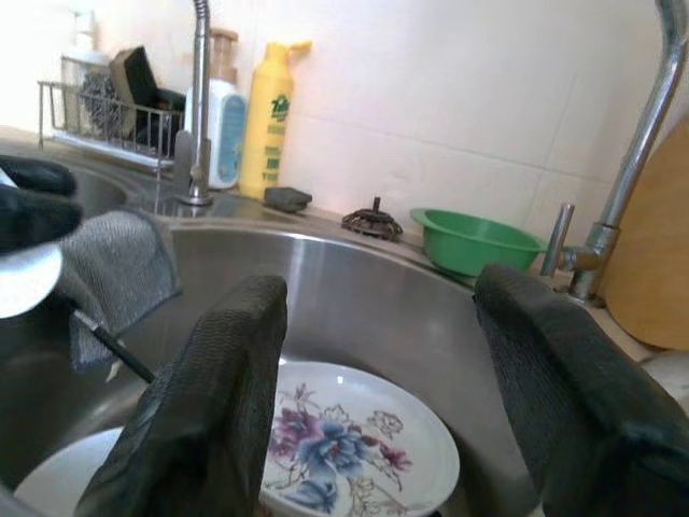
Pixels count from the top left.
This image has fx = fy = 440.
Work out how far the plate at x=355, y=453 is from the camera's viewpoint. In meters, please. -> I'd estimate 0.40 m.
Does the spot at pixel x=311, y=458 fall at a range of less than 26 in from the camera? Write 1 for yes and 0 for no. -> 1
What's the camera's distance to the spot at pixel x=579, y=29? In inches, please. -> I'd estimate 18 in.
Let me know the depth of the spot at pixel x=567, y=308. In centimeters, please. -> That's 7 cm.
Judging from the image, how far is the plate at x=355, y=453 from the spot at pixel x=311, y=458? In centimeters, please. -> 4 cm or so.
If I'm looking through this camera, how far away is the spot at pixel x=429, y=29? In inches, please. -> About 20 in.
